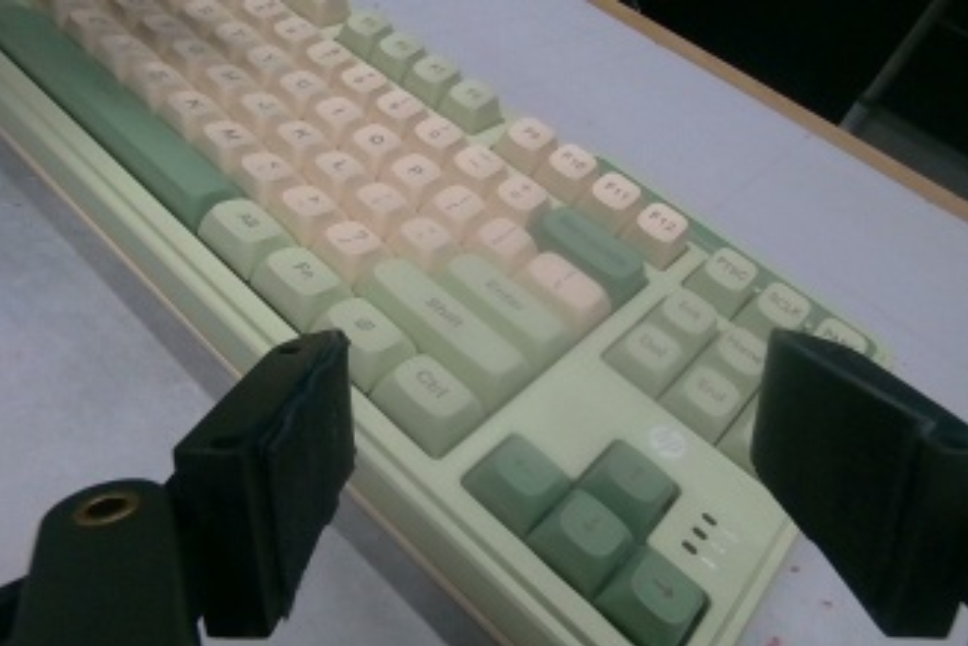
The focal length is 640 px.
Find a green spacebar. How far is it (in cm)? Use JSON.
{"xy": [143, 140], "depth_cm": 18.4}
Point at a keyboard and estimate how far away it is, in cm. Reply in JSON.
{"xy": [314, 178], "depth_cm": 19.5}
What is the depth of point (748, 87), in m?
0.462
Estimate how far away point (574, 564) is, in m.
0.134
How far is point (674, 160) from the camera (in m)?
0.327
